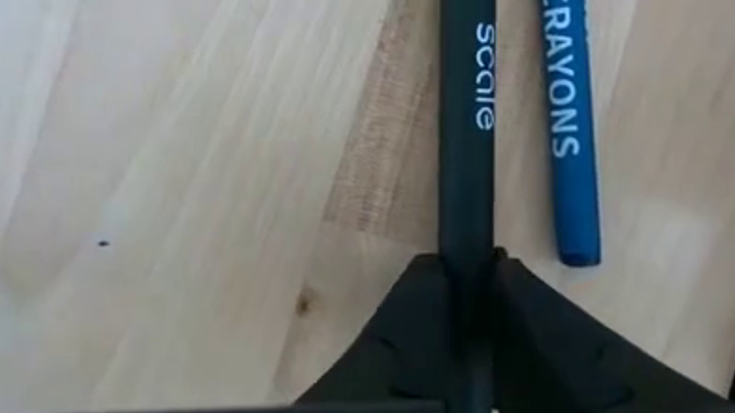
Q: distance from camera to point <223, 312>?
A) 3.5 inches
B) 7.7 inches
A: A
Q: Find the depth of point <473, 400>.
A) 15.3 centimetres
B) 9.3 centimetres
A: B
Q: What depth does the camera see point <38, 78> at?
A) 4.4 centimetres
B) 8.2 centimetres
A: B
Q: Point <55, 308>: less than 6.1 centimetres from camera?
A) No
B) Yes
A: A
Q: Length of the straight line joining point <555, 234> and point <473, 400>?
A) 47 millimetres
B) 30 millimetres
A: B
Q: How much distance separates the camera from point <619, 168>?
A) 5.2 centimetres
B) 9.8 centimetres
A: B
